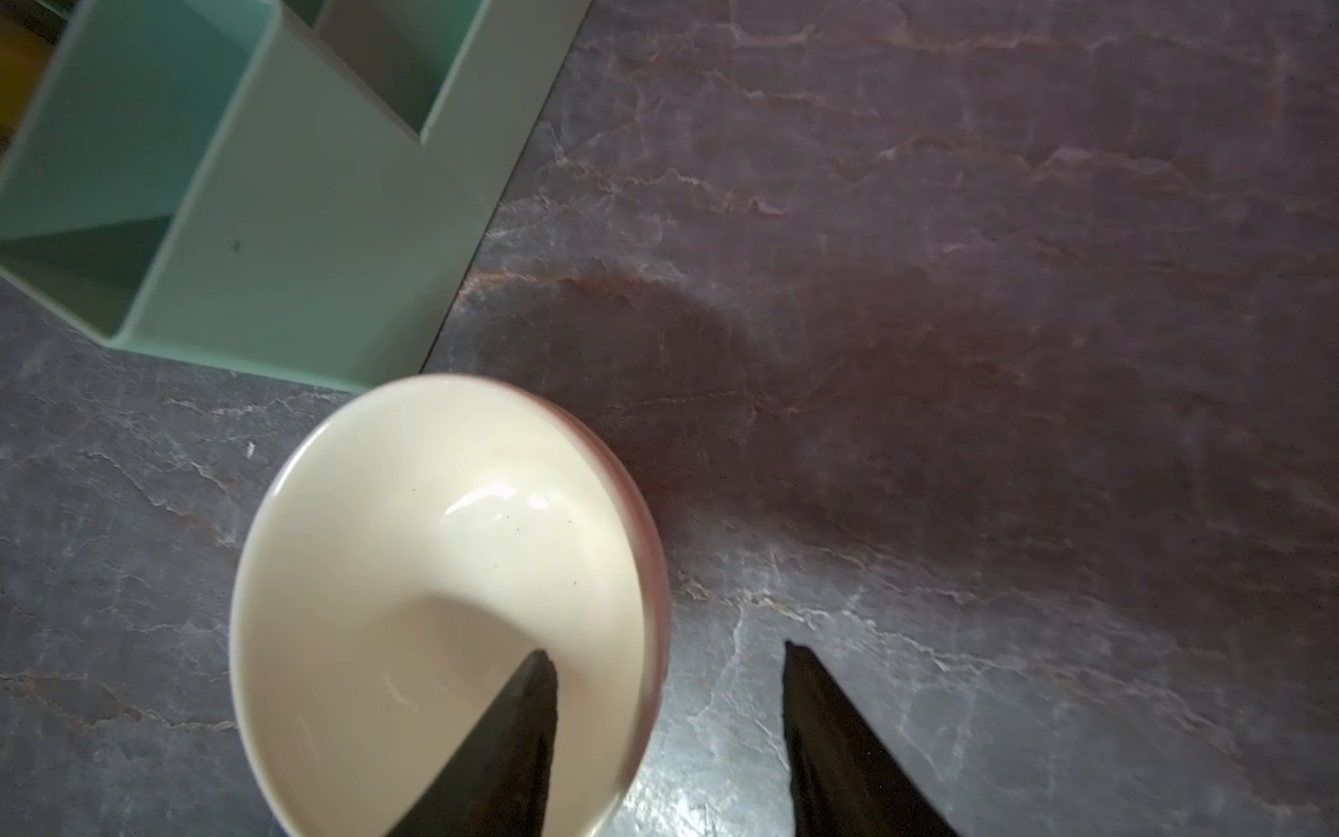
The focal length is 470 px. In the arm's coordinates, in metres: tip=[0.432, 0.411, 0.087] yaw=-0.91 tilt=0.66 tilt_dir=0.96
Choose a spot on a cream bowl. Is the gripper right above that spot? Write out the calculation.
Cream bowl: at (434, 551)
Spot straight below the gripper: (668, 671)
Offset right in the image ≈ -0.094 m
Offset up in the image ≈ 0.016 m
Image right, in the arm's axes = (cos(yaw), sin(yaw)) = (cos(-0.91), sin(-0.91)) = (0.614, -0.790)
Image up, in the arm's axes = (-sin(yaw), cos(yaw)) = (0.790, 0.614)
Move = offset right × image right + offset up × image up = -0.094 × (0.614, -0.790) + 0.016 × (0.790, 0.614) = (-0.045, 0.084) m
Target = tip + move = (0.432, 0.411) + (-0.045, 0.084) = (0.387, 0.495) m
Length of the move = √((-0.045)² + 0.084²) = 0.095 m
Lined up (within 0.02 m)? 0.095 ≥ 0.02, so no
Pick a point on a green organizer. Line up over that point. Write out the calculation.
Green organizer: at (291, 238)
Spot straight below the gripper: (668, 671)
Offset right in the image ≈ -0.102 m
Offset up in the image ≈ 0.097 m
Image right, in the arm's axes = (cos(yaw), sin(yaw)) = (cos(-0.91), sin(-0.91)) = (0.614, -0.790)
Image up, in the arm's axes = (-sin(yaw), cos(yaw)) = (0.790, 0.614)
Move = offset right × image right + offset up × image up = -0.102 × (0.614, -0.790) + 0.097 × (0.790, 0.614) = (0.014, 0.140) m
Target = tip + move = (0.432, 0.411) + (0.014, 0.140) = (0.446, 0.551) m
Length of the move = √(0.014² + 0.140²) = 0.141 m
Lined up to begin with (within 0.02 m)? 0.141 ≥ 0.02, so no
